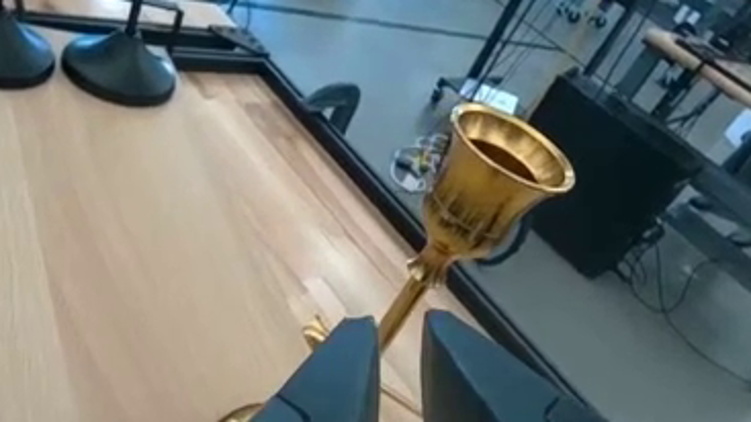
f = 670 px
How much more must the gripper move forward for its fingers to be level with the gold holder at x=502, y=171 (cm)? 5.1 centimetres.
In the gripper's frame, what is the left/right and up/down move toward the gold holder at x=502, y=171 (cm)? Right: 2.6 centimetres, up: 1.4 centimetres.
